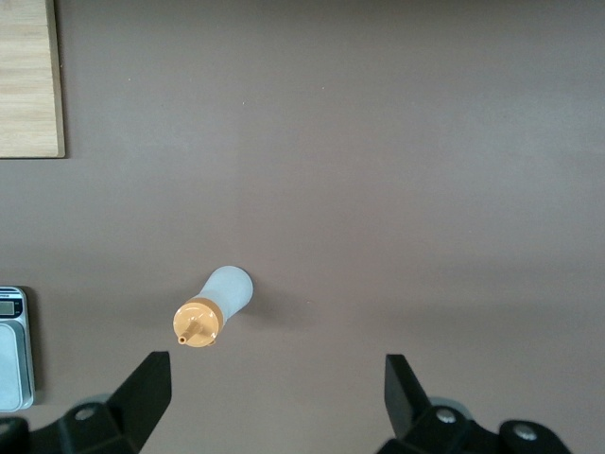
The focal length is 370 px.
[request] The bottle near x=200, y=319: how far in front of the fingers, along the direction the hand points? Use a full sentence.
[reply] The approach depth from the fingertips to the bottle near x=200, y=319 is about 23.9 cm.
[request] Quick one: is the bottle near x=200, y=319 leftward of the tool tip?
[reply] yes
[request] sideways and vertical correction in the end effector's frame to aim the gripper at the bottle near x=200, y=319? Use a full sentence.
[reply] Aligning the claw with the bottle near x=200, y=319 in the tool frame takes 10.3 cm left and 6.9 cm down.
